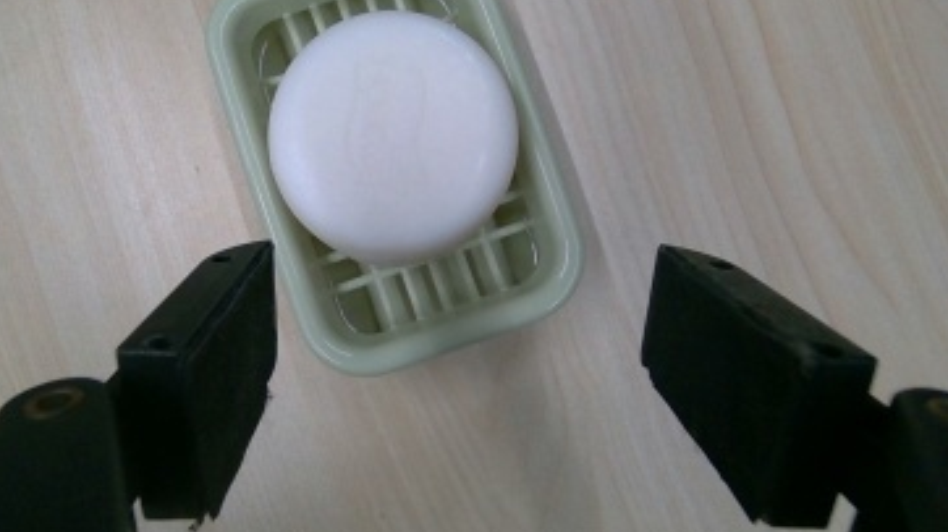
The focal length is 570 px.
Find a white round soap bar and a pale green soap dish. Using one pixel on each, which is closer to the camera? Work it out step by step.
White round soap bar: pixel (391, 134), depth ~ 14.1 cm
Pale green soap dish: pixel (383, 318), depth ~ 17.5 cm
Depths: 14.1 < 17.5
Closer: white round soap bar
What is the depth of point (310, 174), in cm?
14.2
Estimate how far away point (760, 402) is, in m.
0.072
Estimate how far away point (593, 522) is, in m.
0.192
